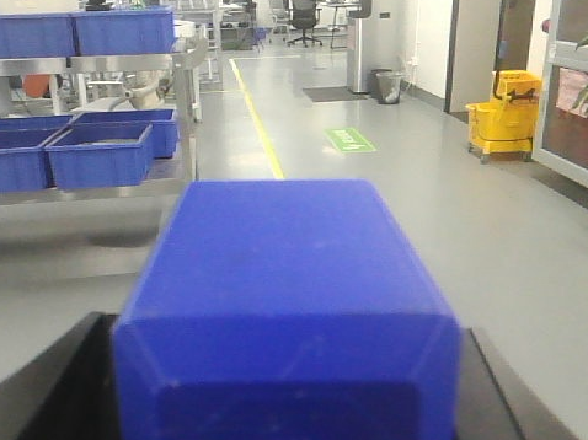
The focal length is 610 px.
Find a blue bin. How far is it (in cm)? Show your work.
Location: (287, 333)
Edge pixels: (115, 366), (456, 366)
Apparent size = 456 − 115 = 341 px
Physical size ≈ 4.4 cm
Depth = focal length × physical size ÷ apparent size = 610 × 4.4 ÷ 341 = 7.9 cm
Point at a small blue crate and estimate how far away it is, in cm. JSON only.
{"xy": [99, 155], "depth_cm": 227.7}
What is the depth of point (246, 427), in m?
0.075
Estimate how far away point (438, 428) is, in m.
0.077
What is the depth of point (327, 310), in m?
0.078
